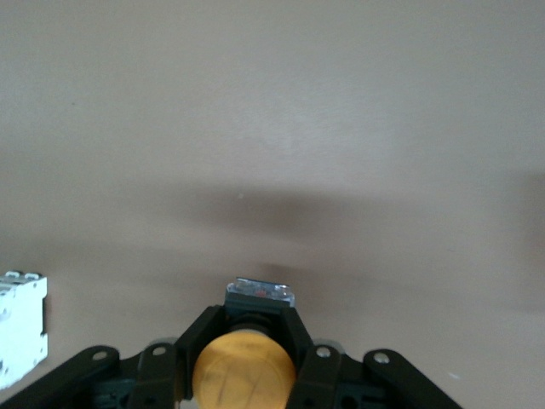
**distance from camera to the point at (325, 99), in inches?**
I'd estimate 9.7 in.

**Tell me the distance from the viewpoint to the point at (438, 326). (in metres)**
Somewhere near 0.260 m.

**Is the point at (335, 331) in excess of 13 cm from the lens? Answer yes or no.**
Yes

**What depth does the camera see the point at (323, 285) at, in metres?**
0.261 m, roughly.

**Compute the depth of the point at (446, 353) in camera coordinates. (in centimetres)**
Depth: 26.2 cm.

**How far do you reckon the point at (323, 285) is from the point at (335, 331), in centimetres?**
Roughly 4.0 cm.

